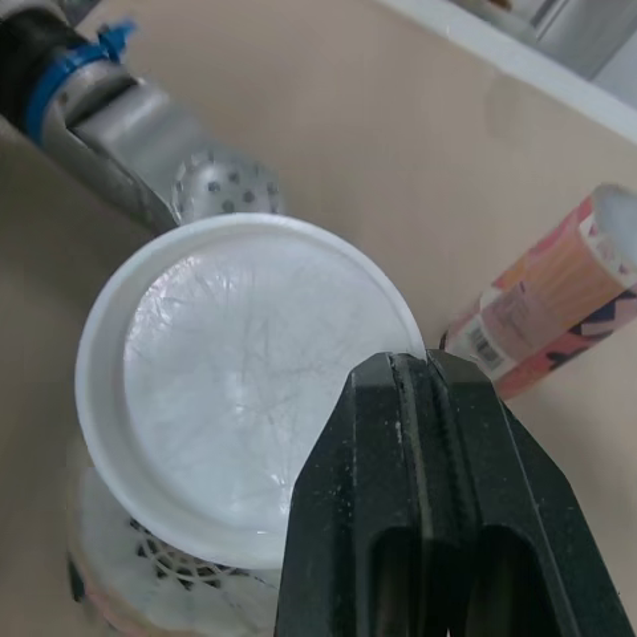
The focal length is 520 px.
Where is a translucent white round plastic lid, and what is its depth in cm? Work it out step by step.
Location: (223, 341)
Opposite edges: (132, 514), (325, 232)
Apparent span = sqrt((325 - 132)^2 + (514 - 232)^2) = 342 px
Physical span ≈ 6.8 cm
Distance = focal length * physical span / apparent span = 520 * 6.8 / 342 = 10.3 cm
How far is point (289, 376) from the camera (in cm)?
11.1
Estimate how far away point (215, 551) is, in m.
0.098
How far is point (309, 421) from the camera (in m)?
0.110
